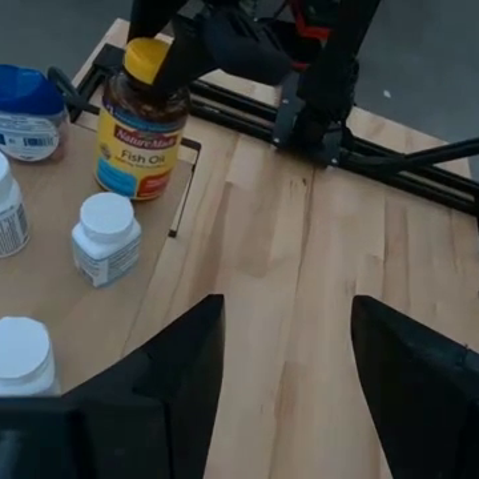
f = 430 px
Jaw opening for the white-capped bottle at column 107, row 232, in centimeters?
About 5.0 centimeters.
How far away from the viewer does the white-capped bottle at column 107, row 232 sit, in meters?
I'd estimate 0.322 meters.
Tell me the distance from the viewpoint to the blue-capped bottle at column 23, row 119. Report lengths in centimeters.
It's about 37.7 centimeters away.
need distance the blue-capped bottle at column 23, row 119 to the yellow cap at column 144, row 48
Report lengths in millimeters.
Around 136 millimeters.
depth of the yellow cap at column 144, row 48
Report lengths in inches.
Roughly 12.9 inches from the viewpoint.
